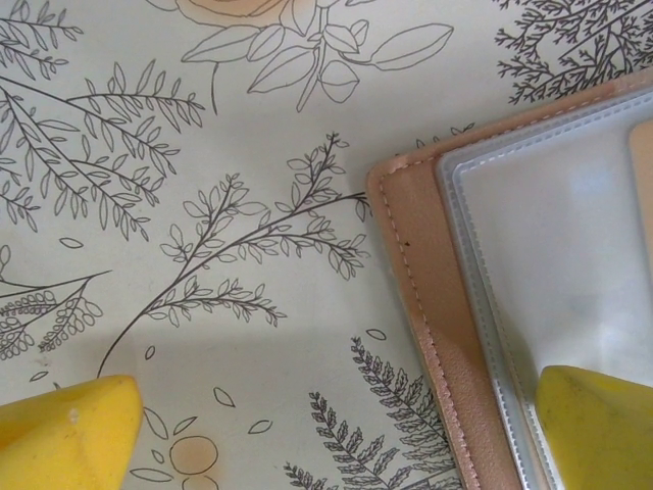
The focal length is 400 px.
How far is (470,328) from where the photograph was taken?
0.10 m

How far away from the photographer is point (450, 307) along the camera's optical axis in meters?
0.10

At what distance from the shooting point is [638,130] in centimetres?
9.5

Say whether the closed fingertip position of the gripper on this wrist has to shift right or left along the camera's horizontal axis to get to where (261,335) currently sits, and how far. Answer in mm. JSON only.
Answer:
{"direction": "left", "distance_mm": 19}

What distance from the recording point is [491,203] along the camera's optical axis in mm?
97

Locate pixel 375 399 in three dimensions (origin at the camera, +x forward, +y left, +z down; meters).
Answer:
(0.102, -0.012, 0.040)

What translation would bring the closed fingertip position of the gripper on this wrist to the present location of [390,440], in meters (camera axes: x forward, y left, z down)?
(0.010, -0.014, 0.017)

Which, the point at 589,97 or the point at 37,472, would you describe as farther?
the point at 589,97

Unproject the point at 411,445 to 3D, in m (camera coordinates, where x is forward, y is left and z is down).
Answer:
(0.104, -0.021, 0.052)

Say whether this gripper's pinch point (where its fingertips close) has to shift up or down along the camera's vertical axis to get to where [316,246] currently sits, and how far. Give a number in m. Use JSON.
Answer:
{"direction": "up", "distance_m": 0.034}

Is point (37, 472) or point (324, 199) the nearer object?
point (37, 472)

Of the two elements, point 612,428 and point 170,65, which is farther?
point 170,65

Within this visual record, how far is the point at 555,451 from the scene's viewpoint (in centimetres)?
8.7

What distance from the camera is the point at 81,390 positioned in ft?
0.27

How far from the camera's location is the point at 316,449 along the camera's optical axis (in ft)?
0.34

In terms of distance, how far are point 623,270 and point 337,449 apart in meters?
0.09

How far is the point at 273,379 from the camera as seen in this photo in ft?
0.34

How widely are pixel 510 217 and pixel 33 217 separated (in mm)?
119

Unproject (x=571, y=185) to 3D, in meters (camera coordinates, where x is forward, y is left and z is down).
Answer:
(0.096, -0.059, -0.015)

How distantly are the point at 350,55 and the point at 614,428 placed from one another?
0.09 meters

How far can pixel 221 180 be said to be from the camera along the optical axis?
9.7 centimetres

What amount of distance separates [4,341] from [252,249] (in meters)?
0.07

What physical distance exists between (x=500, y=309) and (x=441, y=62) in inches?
2.45

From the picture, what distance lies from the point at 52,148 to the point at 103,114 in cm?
1.5

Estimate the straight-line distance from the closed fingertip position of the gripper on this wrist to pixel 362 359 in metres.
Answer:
0.01
